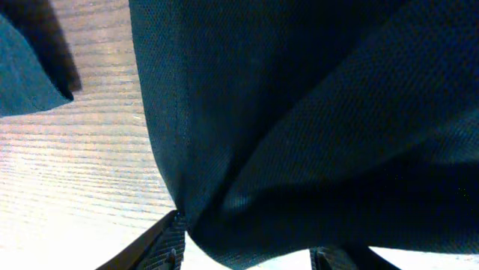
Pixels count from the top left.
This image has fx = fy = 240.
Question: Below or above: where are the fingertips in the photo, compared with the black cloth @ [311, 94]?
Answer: Below

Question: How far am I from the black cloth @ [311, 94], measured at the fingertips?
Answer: About 5.5 cm

